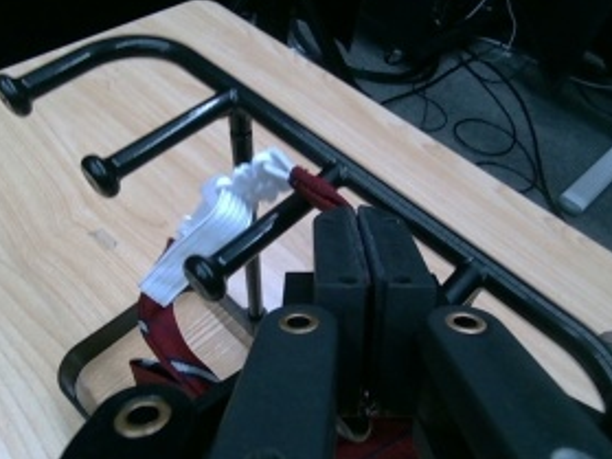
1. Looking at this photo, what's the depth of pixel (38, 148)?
Around 392 millimetres
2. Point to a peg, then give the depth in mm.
(246, 236), 97 millimetres
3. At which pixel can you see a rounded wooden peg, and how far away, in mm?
Rounded wooden peg not visible
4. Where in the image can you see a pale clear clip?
Not in frame
